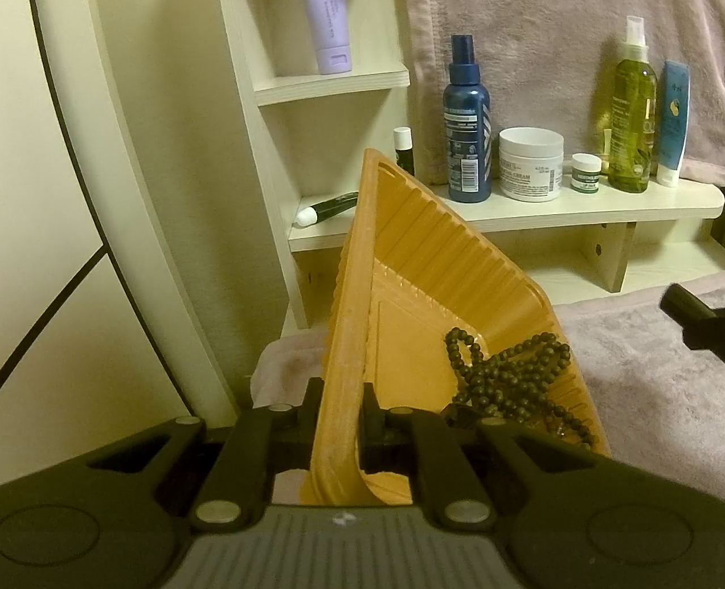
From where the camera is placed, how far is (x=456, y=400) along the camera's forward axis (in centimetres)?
29.7

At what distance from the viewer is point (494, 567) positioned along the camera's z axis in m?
0.05

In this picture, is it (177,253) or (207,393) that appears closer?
(177,253)

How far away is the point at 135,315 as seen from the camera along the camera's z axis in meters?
0.48

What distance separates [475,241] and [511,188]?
0.09 m

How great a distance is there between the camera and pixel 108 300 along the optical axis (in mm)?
434

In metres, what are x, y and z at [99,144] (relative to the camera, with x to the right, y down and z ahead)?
(-0.280, -0.160, 0.376)

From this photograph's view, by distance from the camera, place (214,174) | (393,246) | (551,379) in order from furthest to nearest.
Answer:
(214,174) > (393,246) > (551,379)

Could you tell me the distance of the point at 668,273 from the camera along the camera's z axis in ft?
1.46

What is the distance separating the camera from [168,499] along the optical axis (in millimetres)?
65

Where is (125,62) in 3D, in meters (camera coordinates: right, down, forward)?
(-0.252, -0.249, 0.359)

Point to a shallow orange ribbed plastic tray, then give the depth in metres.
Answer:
[439, 266], 0.348 metres

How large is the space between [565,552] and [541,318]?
336 mm

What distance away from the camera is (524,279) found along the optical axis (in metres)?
0.36

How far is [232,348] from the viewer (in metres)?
0.58

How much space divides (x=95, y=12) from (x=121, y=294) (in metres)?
0.33

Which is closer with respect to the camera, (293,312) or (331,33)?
(331,33)

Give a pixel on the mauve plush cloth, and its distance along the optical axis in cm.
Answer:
(667, 394), 29.5 cm

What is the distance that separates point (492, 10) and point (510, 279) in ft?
0.84
